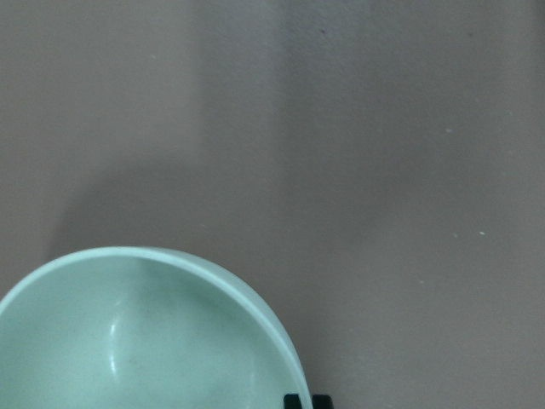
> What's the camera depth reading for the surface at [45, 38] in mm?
That's 198 mm.
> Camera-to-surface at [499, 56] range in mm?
The depth is 188 mm.
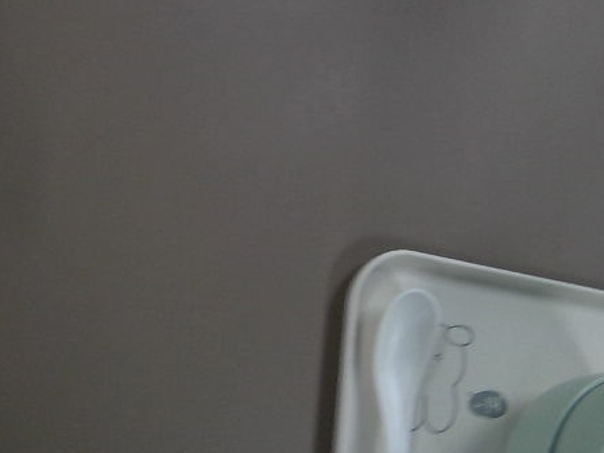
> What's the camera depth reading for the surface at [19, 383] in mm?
That's 269 mm.
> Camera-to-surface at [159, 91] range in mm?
The depth is 309 mm.
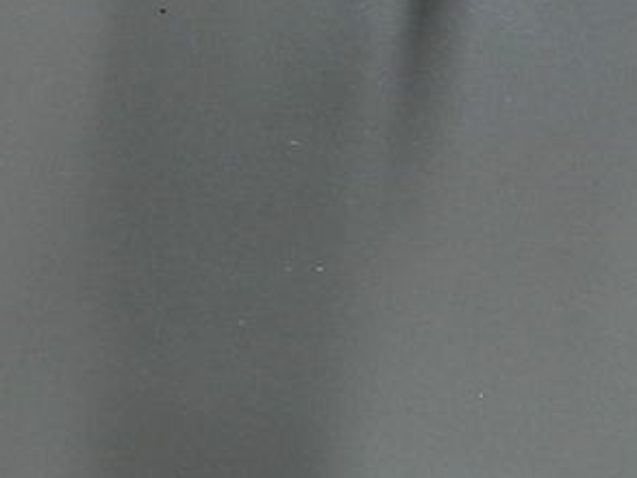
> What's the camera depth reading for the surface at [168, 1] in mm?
That's 424 mm.
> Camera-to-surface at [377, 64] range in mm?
The depth is 414 mm.
